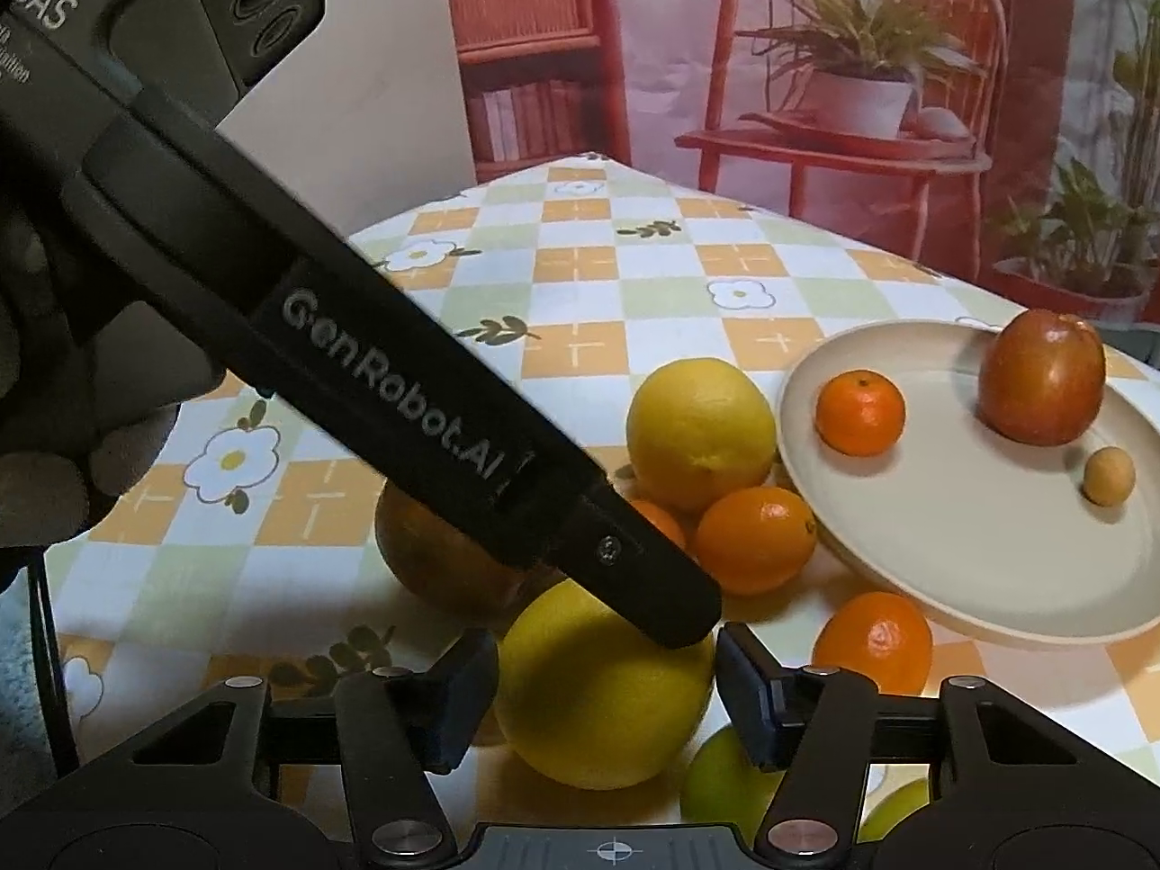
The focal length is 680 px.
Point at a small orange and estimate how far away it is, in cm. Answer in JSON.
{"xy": [754, 542], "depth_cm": 21.1}
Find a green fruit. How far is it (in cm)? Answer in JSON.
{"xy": [724, 790], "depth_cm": 14.0}
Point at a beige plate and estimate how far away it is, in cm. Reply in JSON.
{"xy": [964, 518], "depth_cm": 24.4}
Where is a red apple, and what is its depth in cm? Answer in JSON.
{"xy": [1044, 372], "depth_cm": 24.3}
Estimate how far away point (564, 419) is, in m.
0.309
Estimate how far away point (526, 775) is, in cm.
18.5
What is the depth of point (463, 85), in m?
0.747
